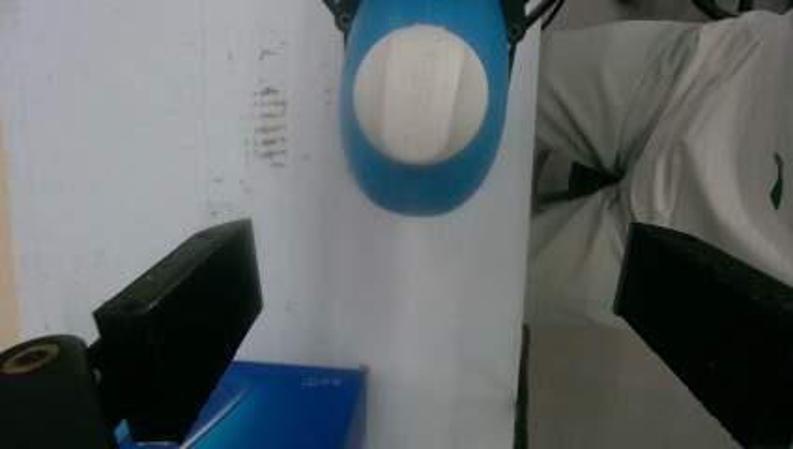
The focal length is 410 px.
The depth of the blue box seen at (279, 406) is 0.320 m.
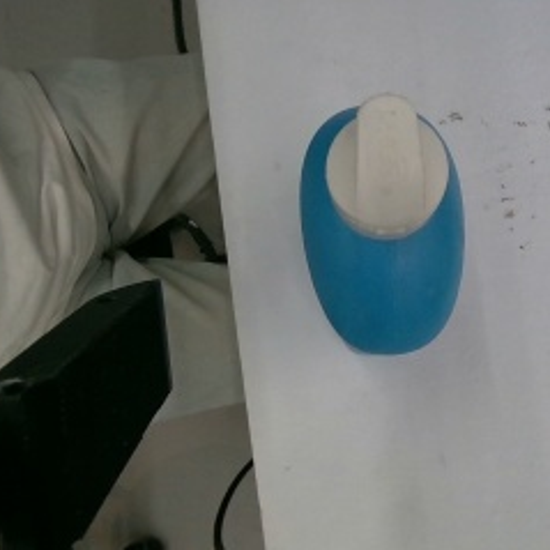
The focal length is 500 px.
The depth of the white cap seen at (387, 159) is 0.127 m.
